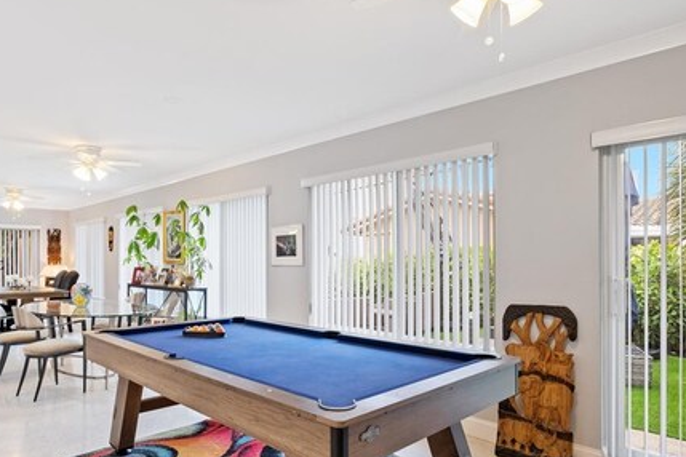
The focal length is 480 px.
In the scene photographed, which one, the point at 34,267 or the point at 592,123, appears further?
the point at 34,267

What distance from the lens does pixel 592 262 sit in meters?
2.91

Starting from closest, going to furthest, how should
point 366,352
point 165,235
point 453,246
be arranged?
point 366,352 → point 453,246 → point 165,235

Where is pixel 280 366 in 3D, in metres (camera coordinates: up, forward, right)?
(-0.63, 2.10, -0.28)

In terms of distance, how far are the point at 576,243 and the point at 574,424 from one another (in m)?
1.10

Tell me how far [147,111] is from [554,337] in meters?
3.45

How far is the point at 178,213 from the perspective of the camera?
20.3 feet

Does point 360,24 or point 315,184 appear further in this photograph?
point 315,184

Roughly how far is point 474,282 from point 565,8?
5.61 ft

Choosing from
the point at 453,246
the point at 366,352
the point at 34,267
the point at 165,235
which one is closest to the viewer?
the point at 366,352

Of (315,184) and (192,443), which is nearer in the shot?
(192,443)

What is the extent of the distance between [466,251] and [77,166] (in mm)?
4306

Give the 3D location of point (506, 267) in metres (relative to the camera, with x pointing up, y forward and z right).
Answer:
(-0.27, 3.25, 1.08)

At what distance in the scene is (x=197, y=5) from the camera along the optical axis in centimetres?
234

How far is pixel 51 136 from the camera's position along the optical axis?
14.7 ft

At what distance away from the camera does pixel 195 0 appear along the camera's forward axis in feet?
7.53

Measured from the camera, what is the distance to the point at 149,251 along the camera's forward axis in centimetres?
720

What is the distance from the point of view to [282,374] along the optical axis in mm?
1950

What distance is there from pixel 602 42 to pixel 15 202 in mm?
8232

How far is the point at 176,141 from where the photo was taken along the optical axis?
4.83 meters

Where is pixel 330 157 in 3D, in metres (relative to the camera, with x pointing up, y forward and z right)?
(0.64, 4.46, -0.13)

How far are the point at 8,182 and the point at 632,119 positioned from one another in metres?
7.83

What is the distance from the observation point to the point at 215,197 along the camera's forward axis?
5.71 m
